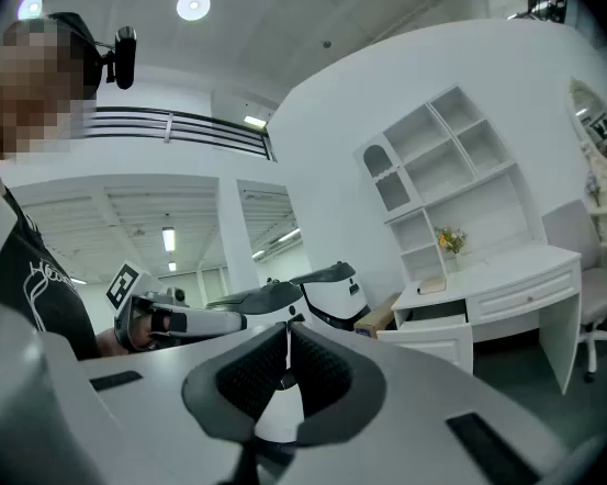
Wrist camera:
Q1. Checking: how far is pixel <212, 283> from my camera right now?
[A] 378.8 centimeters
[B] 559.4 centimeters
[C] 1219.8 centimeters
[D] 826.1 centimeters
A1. B

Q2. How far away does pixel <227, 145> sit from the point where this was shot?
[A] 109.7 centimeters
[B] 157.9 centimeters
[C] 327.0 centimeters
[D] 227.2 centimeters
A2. D

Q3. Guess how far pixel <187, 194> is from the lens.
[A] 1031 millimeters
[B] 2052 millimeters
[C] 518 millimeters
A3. B

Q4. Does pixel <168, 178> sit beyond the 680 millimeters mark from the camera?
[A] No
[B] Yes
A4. B

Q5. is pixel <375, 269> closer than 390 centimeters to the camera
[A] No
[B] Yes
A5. B

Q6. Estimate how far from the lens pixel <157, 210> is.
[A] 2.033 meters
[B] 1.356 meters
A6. A

